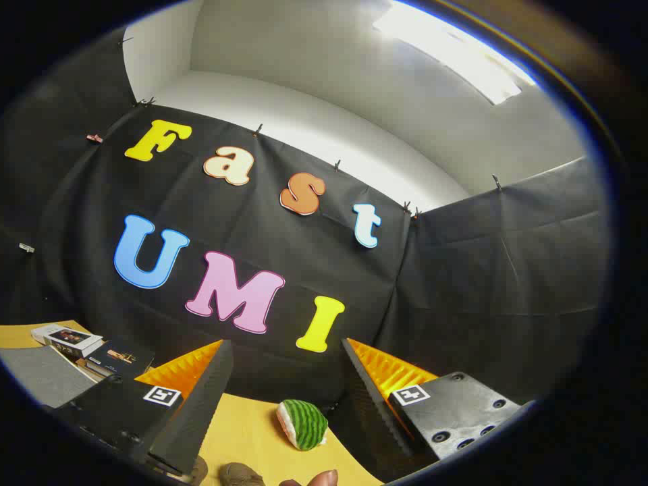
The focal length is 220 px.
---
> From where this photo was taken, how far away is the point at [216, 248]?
~853 mm
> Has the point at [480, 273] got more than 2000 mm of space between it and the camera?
no
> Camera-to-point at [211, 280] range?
~808 mm
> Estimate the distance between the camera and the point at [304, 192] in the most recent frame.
~1136 mm
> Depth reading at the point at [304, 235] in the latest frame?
~1067 mm
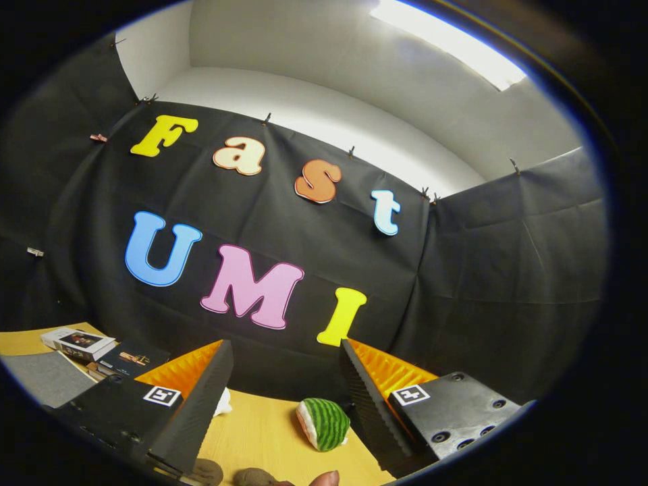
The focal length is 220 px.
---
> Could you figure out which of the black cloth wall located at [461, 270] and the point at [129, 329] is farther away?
the black cloth wall located at [461, 270]
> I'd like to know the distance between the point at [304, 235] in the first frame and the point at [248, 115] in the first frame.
~1087 mm
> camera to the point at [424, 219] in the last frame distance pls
~1314 mm
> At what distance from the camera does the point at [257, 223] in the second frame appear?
~906 mm
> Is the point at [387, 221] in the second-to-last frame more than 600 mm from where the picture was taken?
yes
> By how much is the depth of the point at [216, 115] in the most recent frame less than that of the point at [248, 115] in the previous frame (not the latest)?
298 mm
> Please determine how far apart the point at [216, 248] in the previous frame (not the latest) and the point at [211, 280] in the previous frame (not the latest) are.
~156 mm
